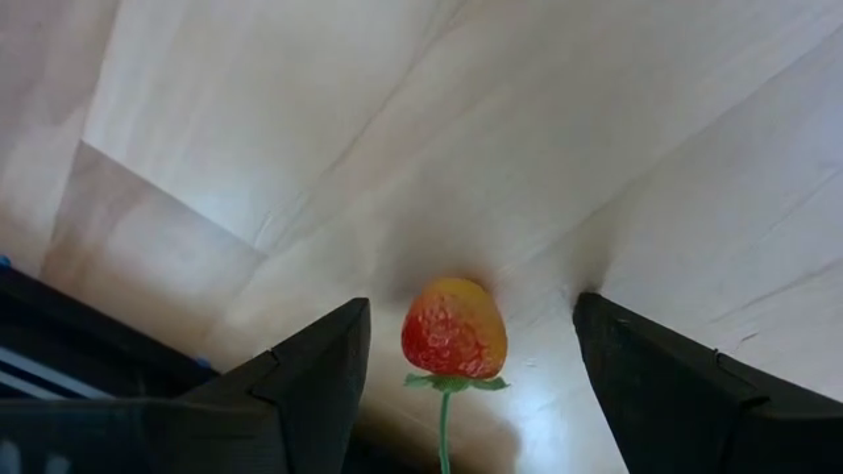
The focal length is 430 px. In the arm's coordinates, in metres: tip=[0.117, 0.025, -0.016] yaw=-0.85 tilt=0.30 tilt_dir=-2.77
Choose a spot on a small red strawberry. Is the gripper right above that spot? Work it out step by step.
Small red strawberry: pixel (452, 331)
Spot straight below the gripper: (464, 315)
Error right in the image ≈ -0.003 m
Error up in the image ≈ 0.009 m, after correcting for the viewing angle (in raw pixels, the point is below the landing spot)
Image right, in the arm's axes = (cos(yaw), sin(yaw)) = (cos(-0.85), sin(-0.85)) = (0.660, -0.751)
Image up, in the arm's axes = (-sin(yaw), cos(yaw)) = (0.751, 0.660)
Move = error right · image right + error up · image up = -0.003 · (0.660, -0.751) + 0.009 · (0.751, 0.660) = (0.005, 0.008) m
Goal = tip + move = (0.117, 0.025) + (0.005, 0.008) = (0.122, 0.033) m
Length of the move = √(0.005² + 0.008²) = 0.009 m
Lined up (within 0.02 m)? 0.009 < 0.02, so yes
